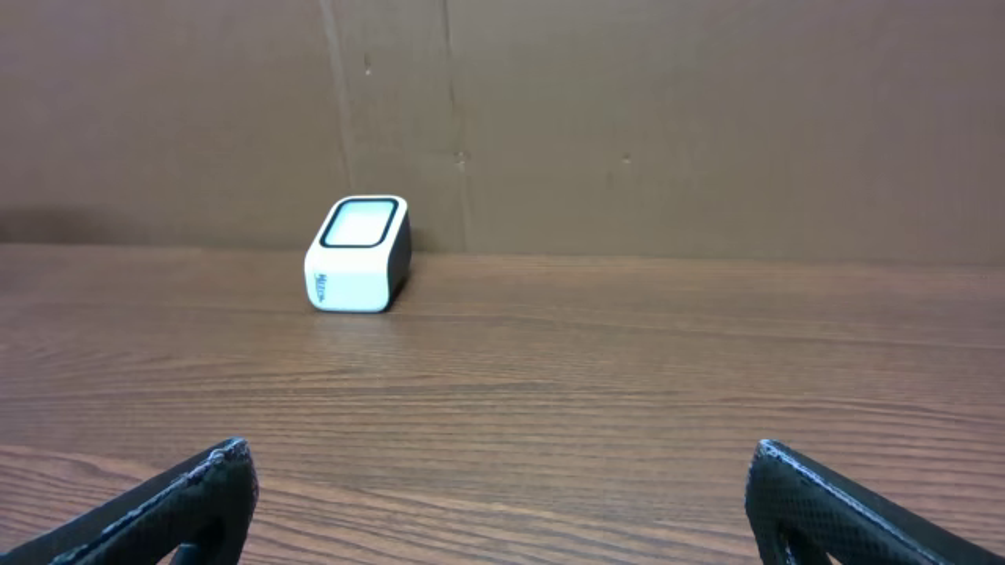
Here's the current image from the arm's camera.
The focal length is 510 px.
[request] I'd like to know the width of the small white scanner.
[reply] 0.110 m
